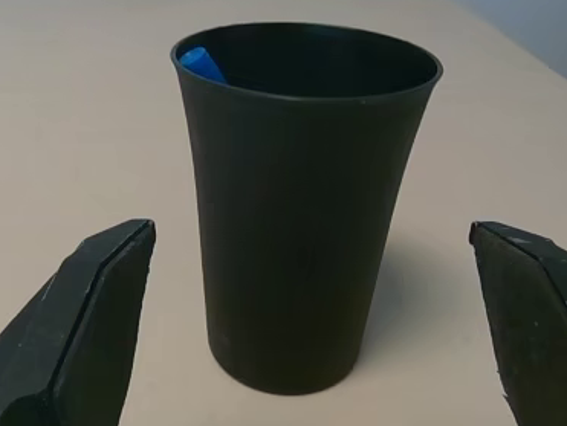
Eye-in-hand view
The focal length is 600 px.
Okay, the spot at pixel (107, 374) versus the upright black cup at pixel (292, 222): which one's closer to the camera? the spot at pixel (107, 374)
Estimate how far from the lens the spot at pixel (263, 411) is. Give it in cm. 20.2 centimeters
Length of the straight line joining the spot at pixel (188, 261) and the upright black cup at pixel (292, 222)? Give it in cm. 11.2 centimeters
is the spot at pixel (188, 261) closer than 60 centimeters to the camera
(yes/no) yes
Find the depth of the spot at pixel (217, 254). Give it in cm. 19.1 centimeters
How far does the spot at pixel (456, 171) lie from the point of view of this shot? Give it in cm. 37.4 centimeters
